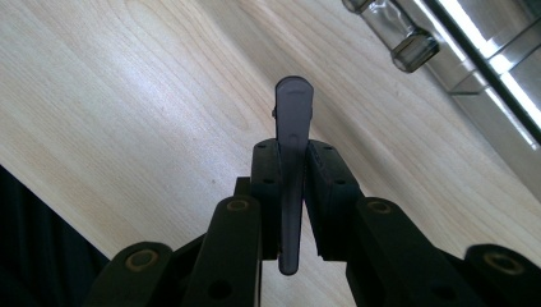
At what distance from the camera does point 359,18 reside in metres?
0.161

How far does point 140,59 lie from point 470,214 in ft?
0.753

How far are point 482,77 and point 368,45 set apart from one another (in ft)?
0.233

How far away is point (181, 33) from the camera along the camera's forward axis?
0.542ft

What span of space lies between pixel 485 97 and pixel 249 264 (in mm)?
182

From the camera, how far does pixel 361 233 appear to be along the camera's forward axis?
0.217 ft

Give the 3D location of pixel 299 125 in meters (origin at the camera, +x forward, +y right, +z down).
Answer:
(0.090, 0.009, -0.009)

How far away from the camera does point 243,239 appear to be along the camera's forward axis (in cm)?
5.9

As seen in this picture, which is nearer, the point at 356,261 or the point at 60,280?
the point at 356,261

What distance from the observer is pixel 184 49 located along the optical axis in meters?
0.167

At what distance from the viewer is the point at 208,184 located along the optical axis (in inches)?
7.12

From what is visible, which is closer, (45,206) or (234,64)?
(234,64)

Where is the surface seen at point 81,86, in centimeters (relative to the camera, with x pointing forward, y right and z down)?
(17.3, -11.9, -4.2)

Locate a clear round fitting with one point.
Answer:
[410,42]

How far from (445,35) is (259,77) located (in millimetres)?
111

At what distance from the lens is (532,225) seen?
17.7cm

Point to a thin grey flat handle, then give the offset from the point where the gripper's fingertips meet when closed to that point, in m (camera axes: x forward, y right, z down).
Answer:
(294,105), offset (-0.025, -0.001, -0.021)

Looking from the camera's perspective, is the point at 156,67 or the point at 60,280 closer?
the point at 156,67

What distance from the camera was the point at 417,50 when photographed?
83 mm
